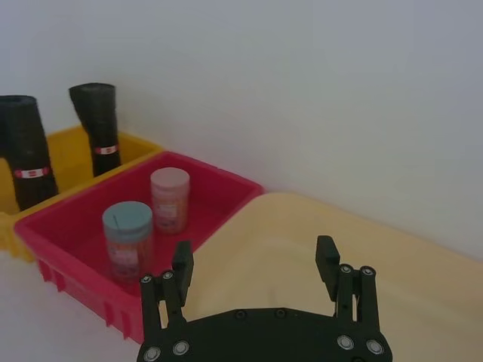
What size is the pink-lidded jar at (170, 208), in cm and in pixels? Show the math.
True size ≈ 8.9 cm
Edges: (170, 167), (170, 233)
Size in the image = 233 - 167 = 66 px
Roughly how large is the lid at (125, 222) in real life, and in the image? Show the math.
True size ≈ 4.8 cm
Edges: (103, 222), (152, 222)
Size in the image = 152 - 103 = 49 px
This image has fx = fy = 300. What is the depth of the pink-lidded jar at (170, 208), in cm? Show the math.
Depth = focal length · true size / size in the image = 300 · 8.9 / 66 = 40.5 cm
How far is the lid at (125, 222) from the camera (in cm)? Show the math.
Depth = focal length · true size / size in the image = 300 · 4.8 / 49 = 29.4 cm
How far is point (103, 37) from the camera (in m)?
0.46
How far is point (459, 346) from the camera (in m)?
0.29
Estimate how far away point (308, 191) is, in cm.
39.8
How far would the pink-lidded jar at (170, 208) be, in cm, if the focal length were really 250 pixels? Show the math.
Depth = focal length · true size / size in the image = 250 · 8.9 / 66 = 33.7 cm
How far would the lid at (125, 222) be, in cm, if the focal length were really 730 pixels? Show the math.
Depth = focal length · true size / size in the image = 730 · 4.8 / 49 = 71.5 cm
